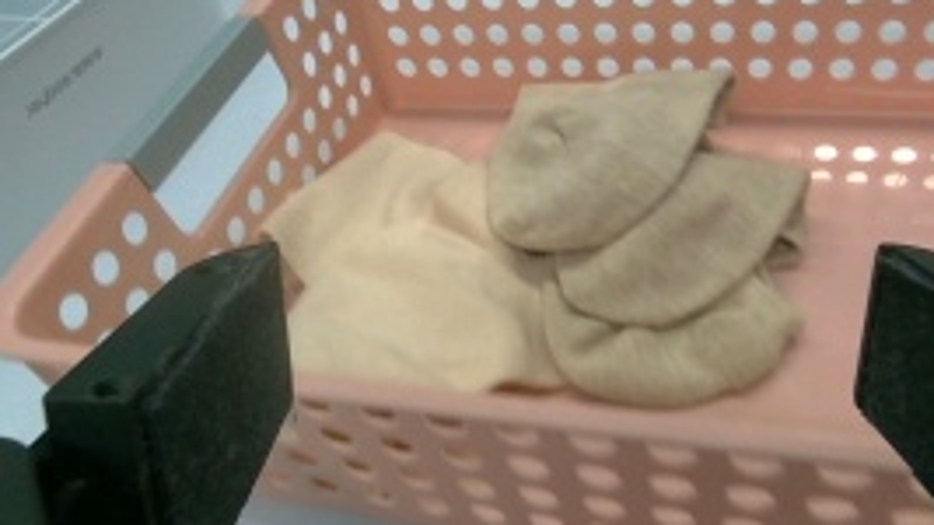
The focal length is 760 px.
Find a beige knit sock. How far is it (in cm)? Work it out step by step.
Position in the image: (599, 141)
Endpoints: (492, 173), (694, 151)
Size in the image = sqrt((694 - 492)^2 + (173 - 151)^2) = 203 px
Real size: about 6.8 cm
Distance from the camera = focal length * real size / size in the image = 760 * 6.8 / 203 = 25.5 cm
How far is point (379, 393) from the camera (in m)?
0.15
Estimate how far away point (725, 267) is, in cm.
23.3
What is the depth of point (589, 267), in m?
0.24
